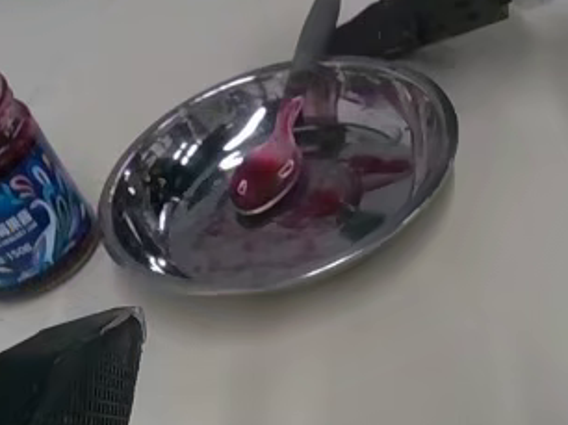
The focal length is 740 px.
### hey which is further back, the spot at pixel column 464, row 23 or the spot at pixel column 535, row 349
spot at pixel column 464, row 23

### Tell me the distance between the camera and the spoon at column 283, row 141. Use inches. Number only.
12.1

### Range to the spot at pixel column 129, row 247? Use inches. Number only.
10.7

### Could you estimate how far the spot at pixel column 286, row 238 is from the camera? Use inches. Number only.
10.7

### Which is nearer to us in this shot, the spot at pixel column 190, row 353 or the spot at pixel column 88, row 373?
spot at pixel column 88, row 373

